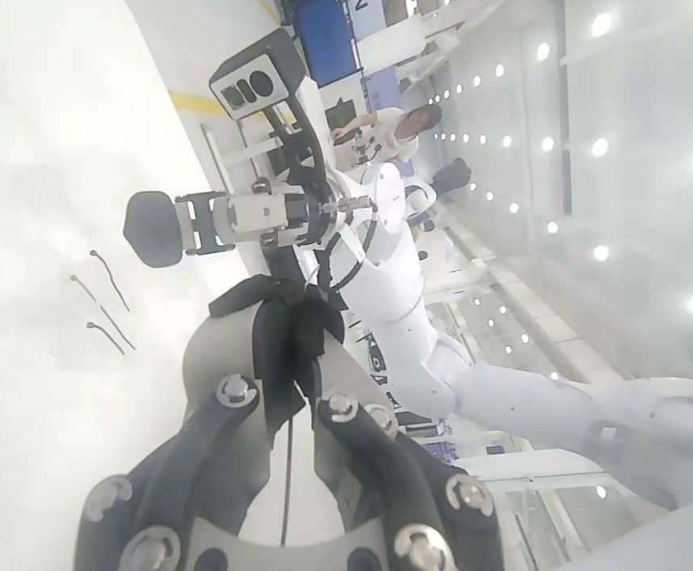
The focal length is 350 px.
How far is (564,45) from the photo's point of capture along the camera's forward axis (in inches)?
214.57

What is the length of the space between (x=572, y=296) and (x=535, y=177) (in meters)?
1.942

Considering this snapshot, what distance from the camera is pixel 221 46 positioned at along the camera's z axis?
9.242ft

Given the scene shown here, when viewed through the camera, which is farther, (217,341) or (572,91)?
(572,91)

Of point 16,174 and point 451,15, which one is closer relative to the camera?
point 16,174

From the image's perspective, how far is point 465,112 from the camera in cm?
714.9

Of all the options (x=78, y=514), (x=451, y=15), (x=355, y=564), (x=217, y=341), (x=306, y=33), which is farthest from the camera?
(x=451, y=15)

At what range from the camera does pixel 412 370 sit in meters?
0.474

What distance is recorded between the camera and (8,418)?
222mm

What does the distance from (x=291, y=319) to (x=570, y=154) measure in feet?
21.384

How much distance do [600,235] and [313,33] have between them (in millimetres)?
4912

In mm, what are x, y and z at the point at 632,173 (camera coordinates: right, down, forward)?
(3303, -1276, 4906)

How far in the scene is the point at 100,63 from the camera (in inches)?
17.07

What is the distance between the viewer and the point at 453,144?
7261mm

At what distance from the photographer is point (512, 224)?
6882 mm

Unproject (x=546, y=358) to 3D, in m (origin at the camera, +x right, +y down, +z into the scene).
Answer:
(2.995, 1.174, 5.932)

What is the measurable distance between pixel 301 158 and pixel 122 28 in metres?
0.414
